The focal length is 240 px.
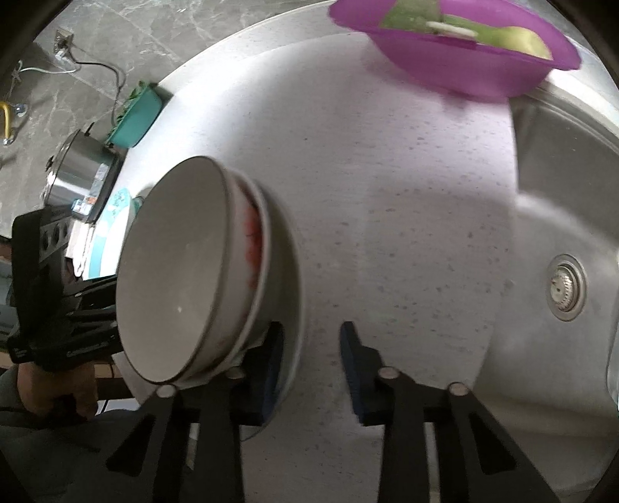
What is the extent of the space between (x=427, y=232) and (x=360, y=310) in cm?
6.3

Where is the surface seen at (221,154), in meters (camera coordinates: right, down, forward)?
(-0.101, -0.113, 0.247)

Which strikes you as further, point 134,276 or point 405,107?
point 405,107

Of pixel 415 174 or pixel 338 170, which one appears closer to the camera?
pixel 415 174

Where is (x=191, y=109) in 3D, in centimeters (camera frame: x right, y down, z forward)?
(-22.2, -27.5, 35.5)

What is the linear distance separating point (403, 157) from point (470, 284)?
9.8 centimetres

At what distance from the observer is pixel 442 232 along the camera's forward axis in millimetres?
129

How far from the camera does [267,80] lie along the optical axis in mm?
267

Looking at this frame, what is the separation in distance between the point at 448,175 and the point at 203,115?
36.3 cm

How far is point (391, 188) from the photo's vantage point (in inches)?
5.93

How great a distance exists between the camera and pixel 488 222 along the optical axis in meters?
0.116

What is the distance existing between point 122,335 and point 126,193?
27.1 cm

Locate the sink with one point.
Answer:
[561,216]

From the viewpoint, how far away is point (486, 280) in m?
0.110

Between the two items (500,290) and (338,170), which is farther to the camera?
(338,170)

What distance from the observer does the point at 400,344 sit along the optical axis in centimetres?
12.1

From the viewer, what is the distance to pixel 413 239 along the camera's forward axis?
0.135 m

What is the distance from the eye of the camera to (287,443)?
5.01 inches
